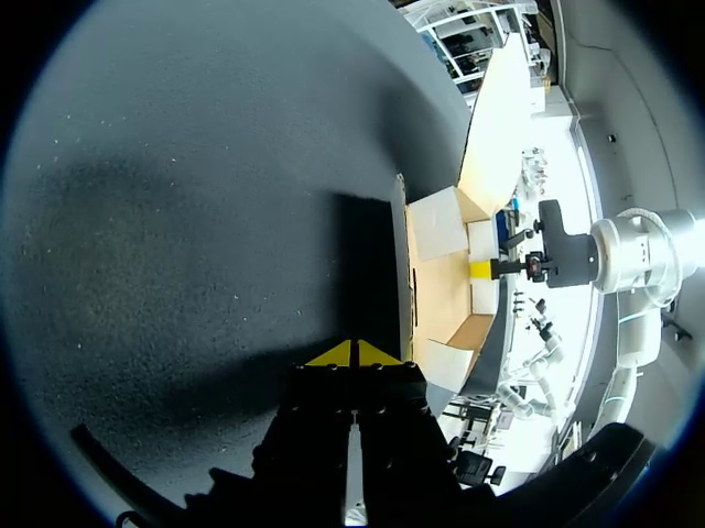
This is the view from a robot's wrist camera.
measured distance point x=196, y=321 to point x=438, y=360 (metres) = 0.15
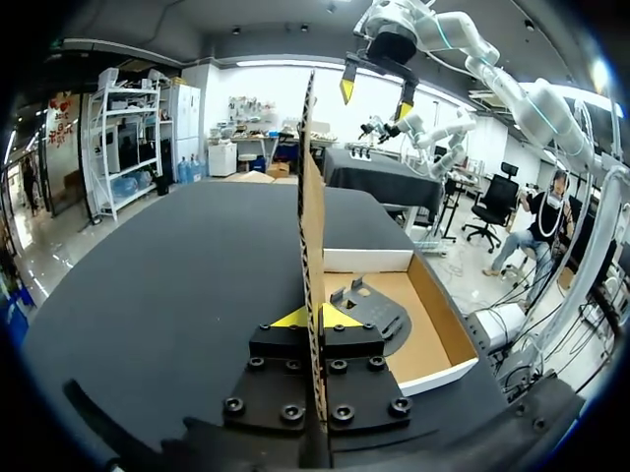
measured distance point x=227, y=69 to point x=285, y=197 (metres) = 5.31
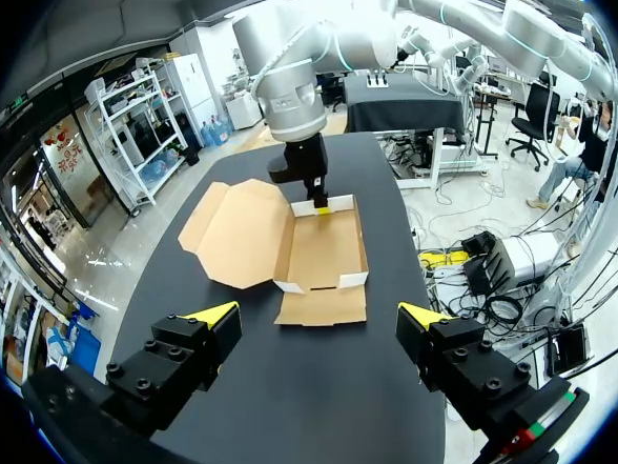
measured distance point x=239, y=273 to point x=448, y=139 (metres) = 1.83
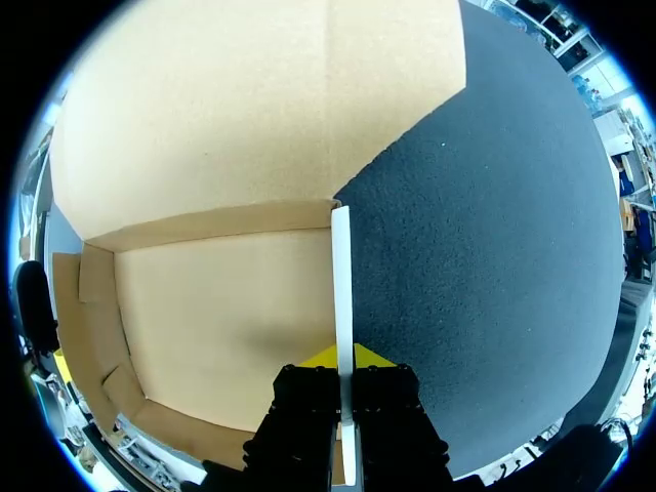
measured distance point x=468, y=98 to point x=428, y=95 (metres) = 0.04
